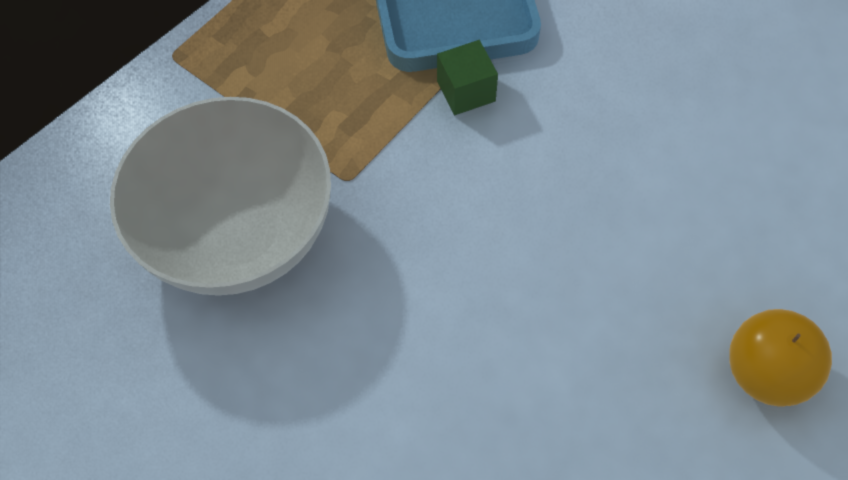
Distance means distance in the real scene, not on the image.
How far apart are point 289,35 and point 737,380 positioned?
47.1 centimetres

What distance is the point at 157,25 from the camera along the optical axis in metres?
1.410

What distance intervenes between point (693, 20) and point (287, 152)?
1.242ft

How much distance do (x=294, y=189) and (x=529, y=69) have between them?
0.758ft

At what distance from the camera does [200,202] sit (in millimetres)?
789

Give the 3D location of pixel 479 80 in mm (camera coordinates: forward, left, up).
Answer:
(799, -45, 128)

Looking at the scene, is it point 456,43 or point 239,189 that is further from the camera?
point 456,43

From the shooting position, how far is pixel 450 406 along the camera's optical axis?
714mm

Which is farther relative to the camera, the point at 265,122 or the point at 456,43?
the point at 456,43

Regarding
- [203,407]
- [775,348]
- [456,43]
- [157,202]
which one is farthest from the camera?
[456,43]

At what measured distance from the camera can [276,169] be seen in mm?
789

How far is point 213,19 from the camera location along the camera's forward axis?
87.9cm

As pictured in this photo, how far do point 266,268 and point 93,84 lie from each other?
2.469 feet

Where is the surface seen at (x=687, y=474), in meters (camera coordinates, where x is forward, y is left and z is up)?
(0.690, -0.183, -0.163)

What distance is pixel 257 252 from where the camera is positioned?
0.769m

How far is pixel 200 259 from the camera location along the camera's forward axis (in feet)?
2.511

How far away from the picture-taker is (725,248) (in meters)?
0.770

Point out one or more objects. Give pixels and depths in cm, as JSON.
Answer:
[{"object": "cube", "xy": [467, 77], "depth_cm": 80.0}]
